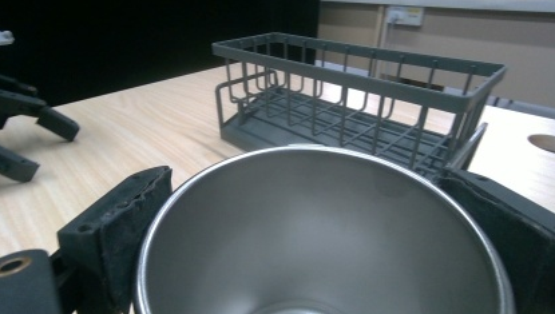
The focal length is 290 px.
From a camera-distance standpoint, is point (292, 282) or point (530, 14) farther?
point (530, 14)

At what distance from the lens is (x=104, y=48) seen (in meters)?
0.784

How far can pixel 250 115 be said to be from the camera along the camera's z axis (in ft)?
1.095

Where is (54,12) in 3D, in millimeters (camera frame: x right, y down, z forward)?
(-524, -339, 673)

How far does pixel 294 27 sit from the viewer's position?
4.523 ft

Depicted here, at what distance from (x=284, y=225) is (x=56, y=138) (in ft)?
1.195

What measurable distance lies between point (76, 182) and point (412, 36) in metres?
1.640

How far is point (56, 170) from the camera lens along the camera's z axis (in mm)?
287

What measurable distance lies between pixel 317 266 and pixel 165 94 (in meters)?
0.444

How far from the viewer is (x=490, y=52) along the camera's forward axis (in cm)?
130.1

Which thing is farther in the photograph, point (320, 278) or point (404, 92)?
point (404, 92)

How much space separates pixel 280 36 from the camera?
33.5 centimetres

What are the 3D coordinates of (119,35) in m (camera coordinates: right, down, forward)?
(-0.440, -0.340, 0.802)

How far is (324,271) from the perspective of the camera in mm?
101

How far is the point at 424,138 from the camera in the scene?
0.793 feet

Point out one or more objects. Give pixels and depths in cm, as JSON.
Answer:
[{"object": "cup", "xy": [320, 223], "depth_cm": 9.9}]

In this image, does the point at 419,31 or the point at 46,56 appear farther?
the point at 419,31

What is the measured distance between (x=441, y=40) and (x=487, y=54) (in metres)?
0.206
